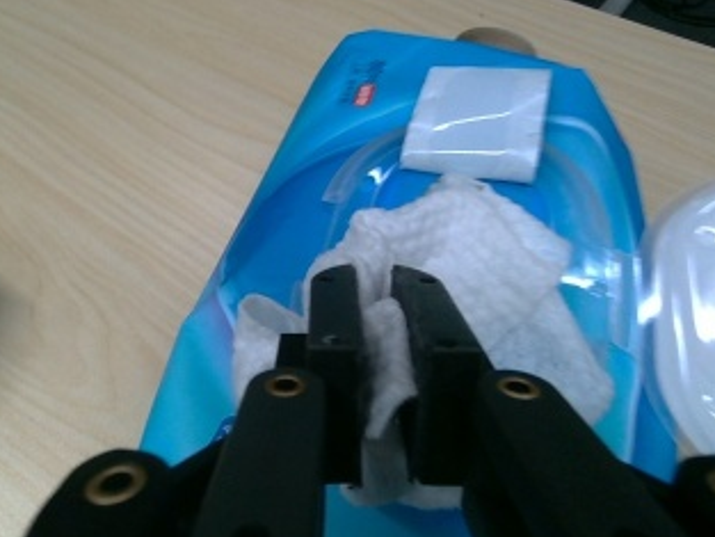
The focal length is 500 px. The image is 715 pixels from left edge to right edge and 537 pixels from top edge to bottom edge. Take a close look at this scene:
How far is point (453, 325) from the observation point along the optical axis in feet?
0.266

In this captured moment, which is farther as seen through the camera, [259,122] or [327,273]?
[259,122]

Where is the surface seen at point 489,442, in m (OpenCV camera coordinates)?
(0.017, 0.022, 0.064)

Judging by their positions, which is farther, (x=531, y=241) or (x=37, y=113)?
(x=37, y=113)

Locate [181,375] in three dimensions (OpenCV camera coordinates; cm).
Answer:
(-4.7, 2.9, 13.0)

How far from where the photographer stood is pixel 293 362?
0.082m

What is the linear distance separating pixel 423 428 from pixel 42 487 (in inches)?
5.71

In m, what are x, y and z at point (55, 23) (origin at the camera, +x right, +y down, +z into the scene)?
(-0.189, -0.154, 0.296)

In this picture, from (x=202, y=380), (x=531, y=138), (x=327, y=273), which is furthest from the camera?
(x=531, y=138)

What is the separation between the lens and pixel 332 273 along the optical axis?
0.100m

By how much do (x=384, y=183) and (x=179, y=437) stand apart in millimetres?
96

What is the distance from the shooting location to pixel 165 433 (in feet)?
0.382

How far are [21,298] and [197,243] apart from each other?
0.073 meters

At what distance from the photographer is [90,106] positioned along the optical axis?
25.6 centimetres

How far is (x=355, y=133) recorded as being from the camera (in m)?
0.165

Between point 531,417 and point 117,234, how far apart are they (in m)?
0.197

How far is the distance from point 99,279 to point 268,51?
0.172 m

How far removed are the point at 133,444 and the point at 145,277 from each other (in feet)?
0.224

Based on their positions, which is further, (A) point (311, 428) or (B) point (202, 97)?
(B) point (202, 97)

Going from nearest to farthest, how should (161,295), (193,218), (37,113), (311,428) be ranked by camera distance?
1. (311,428)
2. (161,295)
3. (193,218)
4. (37,113)

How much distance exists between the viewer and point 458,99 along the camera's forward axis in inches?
6.42

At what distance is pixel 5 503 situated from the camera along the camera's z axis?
0.491ft

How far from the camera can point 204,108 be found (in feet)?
0.851
